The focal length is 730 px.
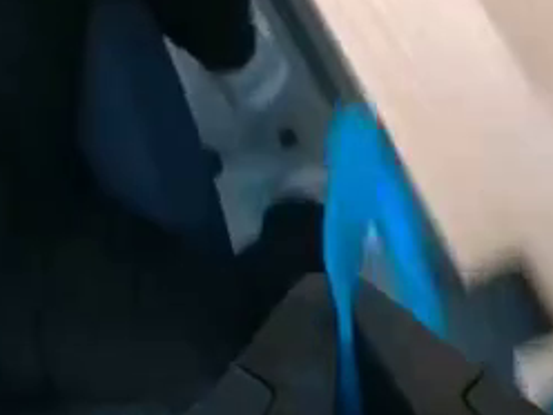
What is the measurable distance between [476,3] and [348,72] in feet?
0.148

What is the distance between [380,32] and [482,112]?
0.123ft

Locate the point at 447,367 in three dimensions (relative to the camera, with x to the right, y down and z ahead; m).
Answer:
(0.018, 0.017, 0.077)

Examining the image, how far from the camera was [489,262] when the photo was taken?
0.202 m

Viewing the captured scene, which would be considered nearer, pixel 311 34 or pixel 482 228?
pixel 482 228

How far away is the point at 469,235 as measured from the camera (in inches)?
8.00

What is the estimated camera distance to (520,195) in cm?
19.0

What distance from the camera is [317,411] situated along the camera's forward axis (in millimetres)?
67

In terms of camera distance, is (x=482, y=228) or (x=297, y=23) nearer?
(x=482, y=228)

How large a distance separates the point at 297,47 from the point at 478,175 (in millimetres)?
69

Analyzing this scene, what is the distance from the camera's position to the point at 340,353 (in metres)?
0.083

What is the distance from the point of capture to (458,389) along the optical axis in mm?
71

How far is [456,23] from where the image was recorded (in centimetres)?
18.9

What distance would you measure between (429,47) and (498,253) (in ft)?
0.193

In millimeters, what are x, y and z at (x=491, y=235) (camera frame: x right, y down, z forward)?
(58, 7, 199)

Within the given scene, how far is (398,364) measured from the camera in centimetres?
7.8
